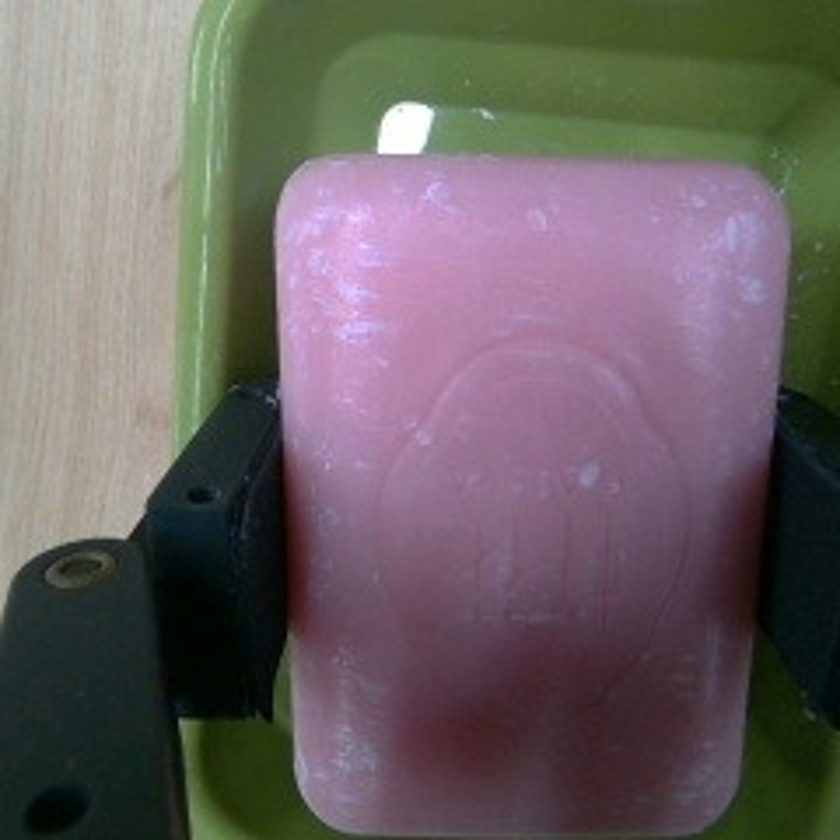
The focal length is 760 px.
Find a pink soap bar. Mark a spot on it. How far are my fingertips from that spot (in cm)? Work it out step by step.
Where the fingertips would meet: at (499, 470), depth ≈ 11.4 cm
Pink soap bar: at (533, 302), depth ≈ 6.8 cm
Forward = object depth − fingertip depth = 6.8 − 11.4 = -4.6 cm
Right of the fingertips ≈ -0.1 cm
Down from the fingertips ≈ -1.8 cm
Distance = √(forward² + right² + down²) = √((-4.6)² + (-0.1)² + (-1.8)²) = 4.9 cm
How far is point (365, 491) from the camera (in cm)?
7.2
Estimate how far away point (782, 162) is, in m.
0.104
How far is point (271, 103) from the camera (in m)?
0.089
